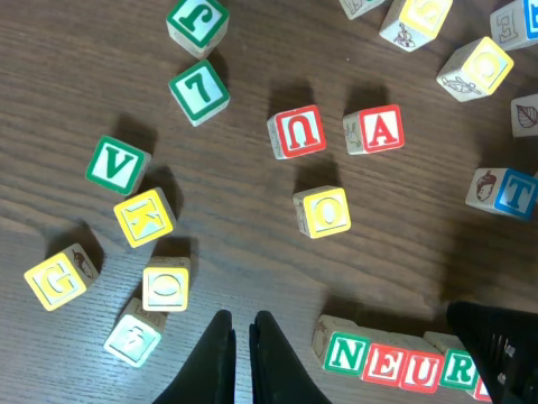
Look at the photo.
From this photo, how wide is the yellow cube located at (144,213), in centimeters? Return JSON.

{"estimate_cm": 3.4}

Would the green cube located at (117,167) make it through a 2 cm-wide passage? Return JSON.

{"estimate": false}

